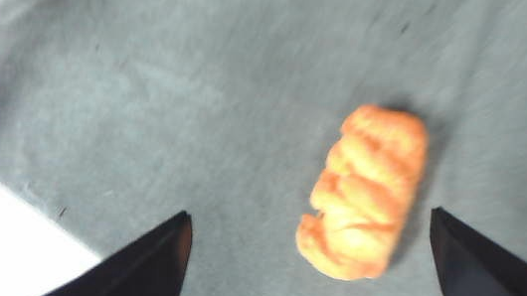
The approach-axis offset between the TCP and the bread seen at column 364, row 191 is 12.6 cm.
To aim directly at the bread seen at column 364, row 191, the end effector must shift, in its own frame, down.
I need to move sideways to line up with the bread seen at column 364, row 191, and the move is 3.1 cm right.
